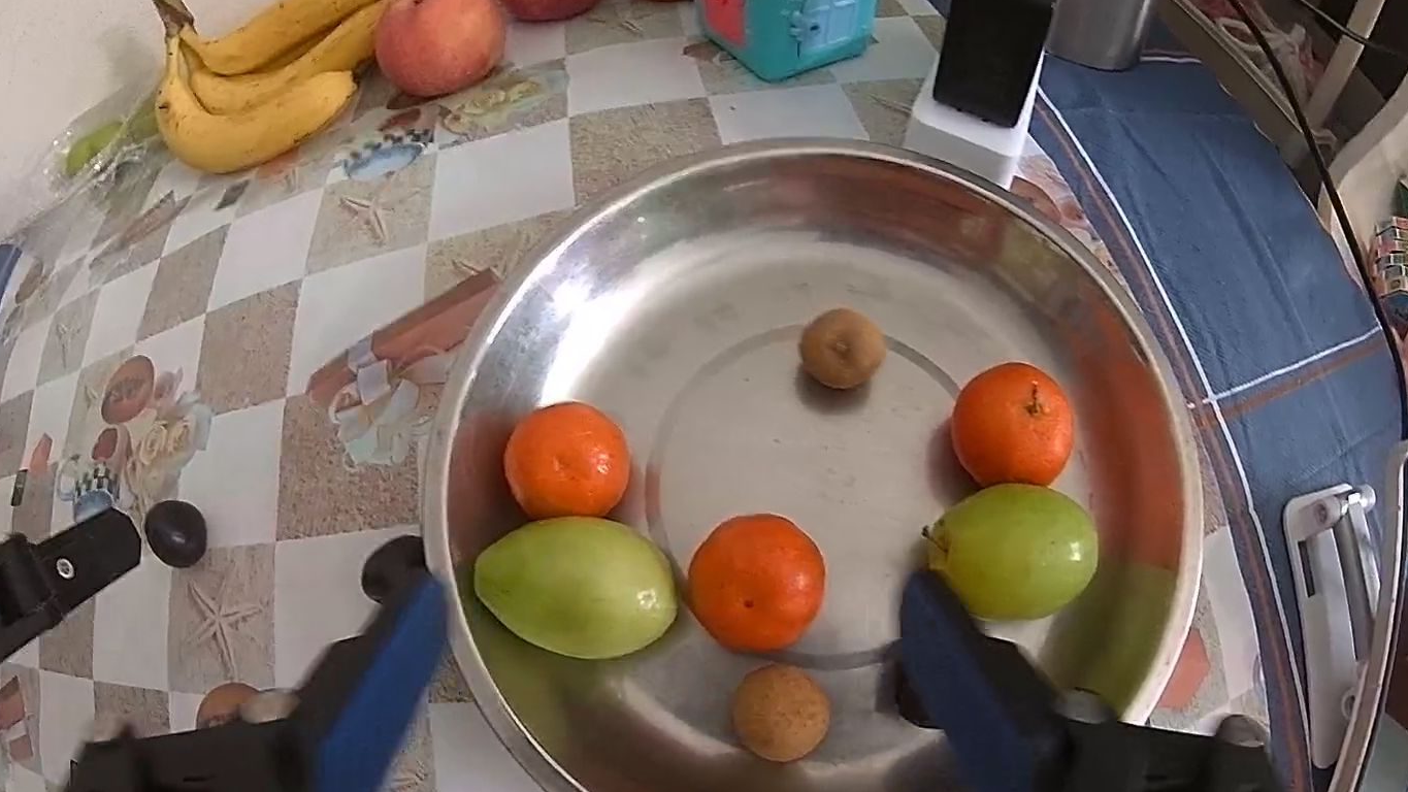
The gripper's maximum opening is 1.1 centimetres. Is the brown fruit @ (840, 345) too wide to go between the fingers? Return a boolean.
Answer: True
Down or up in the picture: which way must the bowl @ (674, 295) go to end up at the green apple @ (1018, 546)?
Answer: Down
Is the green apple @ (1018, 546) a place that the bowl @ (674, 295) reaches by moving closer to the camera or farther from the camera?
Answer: Closer
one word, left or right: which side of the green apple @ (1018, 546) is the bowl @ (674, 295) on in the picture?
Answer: Left
